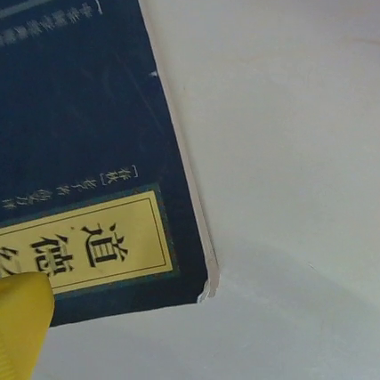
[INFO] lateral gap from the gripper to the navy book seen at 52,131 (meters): 0.06 to the left
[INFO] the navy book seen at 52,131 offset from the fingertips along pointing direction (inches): 2
